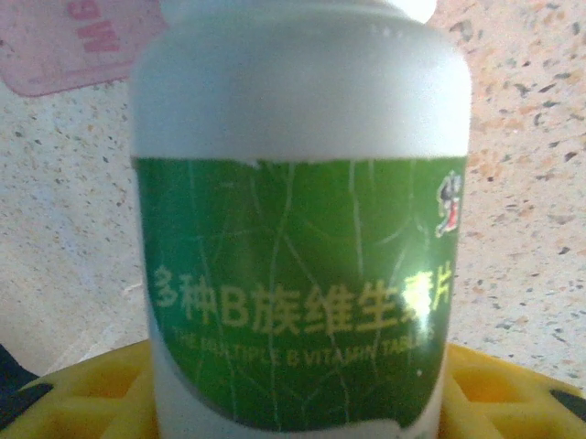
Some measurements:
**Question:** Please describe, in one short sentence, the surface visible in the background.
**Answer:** The surface is pale and speckled with small brown and grey flecks, resembling terrazzo.

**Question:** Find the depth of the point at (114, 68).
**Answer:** around 0.125 m

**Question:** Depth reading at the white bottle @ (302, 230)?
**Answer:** around 0.046 m

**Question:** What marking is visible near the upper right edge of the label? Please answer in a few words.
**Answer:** A small cartoon-like figure

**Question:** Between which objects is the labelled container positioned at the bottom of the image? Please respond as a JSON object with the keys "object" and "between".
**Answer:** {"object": "labelled container", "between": "two yellow gripper fingers"}

